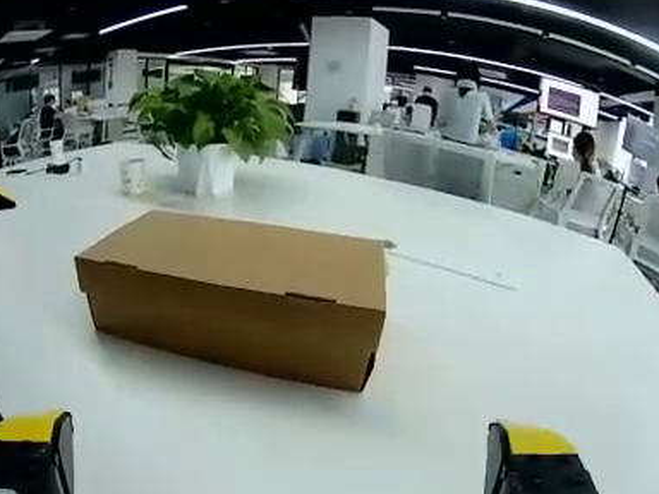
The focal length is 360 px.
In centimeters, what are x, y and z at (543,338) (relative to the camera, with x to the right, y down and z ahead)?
(29.0, 11.9, 41.6)

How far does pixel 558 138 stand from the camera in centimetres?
294.0

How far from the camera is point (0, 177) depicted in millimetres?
924

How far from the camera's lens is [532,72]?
5189 mm

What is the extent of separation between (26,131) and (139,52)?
2.689 m

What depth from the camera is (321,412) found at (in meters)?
0.282

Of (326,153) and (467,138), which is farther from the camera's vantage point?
(326,153)

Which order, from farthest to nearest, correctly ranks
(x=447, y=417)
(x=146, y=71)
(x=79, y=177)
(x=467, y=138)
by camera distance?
(x=146, y=71) → (x=467, y=138) → (x=79, y=177) → (x=447, y=417)

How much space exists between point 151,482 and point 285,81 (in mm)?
6363

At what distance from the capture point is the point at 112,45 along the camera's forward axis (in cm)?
499.4

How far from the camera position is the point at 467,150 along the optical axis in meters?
1.155

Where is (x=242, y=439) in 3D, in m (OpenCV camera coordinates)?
(-0.062, 0.148, 0.244)

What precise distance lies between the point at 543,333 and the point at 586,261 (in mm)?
451

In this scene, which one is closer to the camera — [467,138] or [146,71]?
[467,138]

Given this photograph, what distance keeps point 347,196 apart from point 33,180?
101.2 centimetres

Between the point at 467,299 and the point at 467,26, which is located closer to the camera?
the point at 467,299

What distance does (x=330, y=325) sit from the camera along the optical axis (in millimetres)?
284

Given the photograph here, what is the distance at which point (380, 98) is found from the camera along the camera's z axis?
18.409ft

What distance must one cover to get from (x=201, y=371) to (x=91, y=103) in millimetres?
6668

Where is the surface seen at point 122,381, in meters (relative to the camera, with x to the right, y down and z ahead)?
(-0.182, 0.122, 0.270)

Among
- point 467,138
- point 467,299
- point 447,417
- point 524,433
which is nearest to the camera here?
point 524,433

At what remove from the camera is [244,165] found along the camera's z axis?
1.207 metres

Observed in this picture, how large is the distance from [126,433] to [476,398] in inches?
12.34
